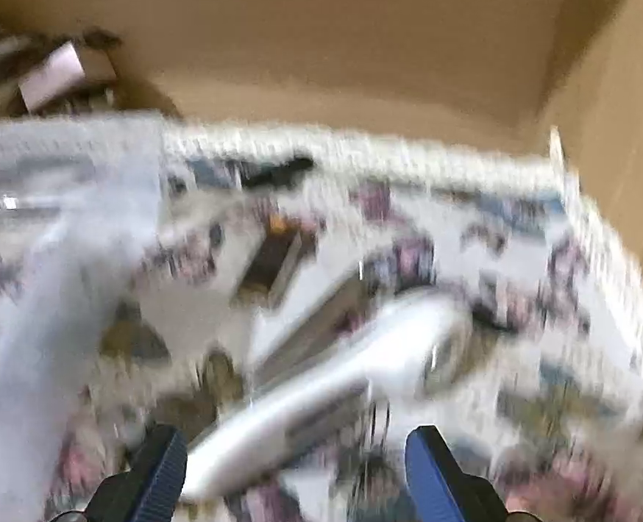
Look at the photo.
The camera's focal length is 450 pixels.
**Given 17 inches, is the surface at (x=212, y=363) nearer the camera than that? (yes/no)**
Yes.

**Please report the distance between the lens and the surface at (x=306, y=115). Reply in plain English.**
17.3 inches or so.

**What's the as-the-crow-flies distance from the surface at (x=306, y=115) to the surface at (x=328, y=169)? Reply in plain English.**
I get 4.1 inches.

